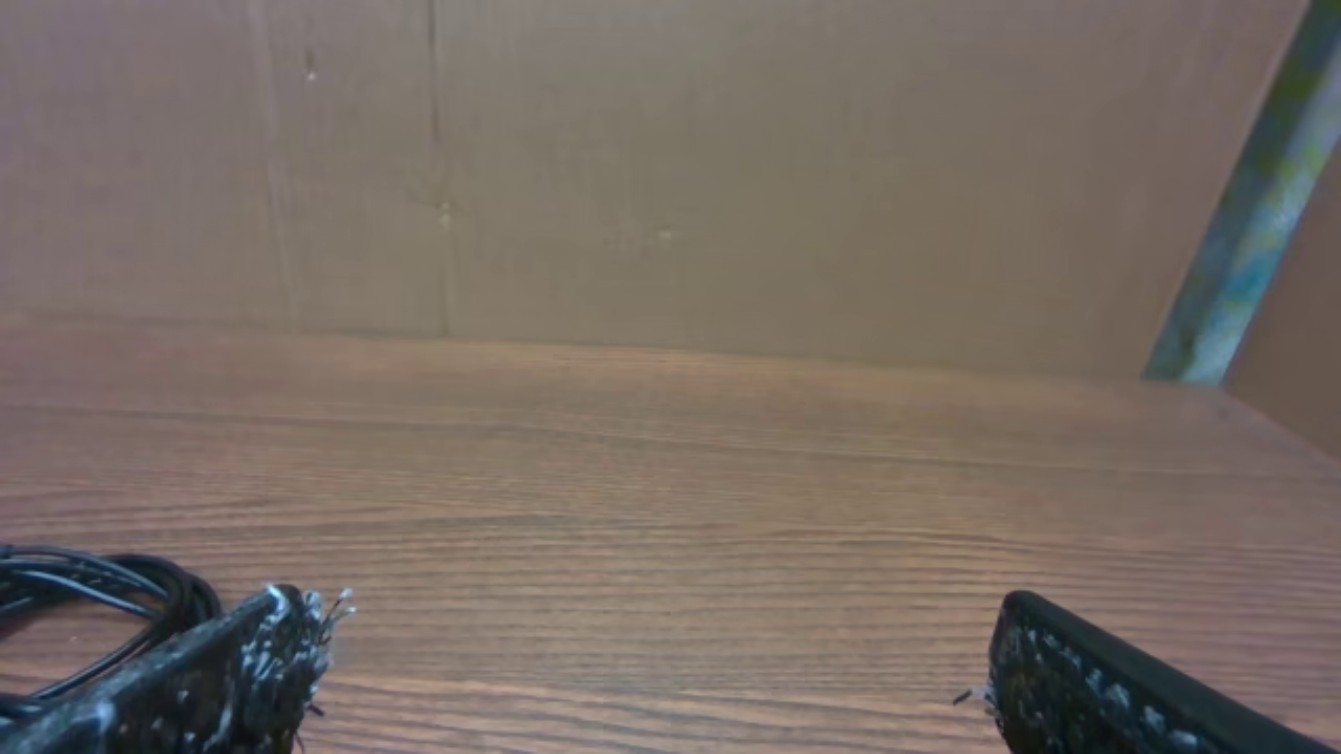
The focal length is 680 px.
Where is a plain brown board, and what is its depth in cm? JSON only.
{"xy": [895, 181], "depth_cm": 57.9}
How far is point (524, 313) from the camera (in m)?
0.627
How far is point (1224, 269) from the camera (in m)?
0.620
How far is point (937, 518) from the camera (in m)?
0.431
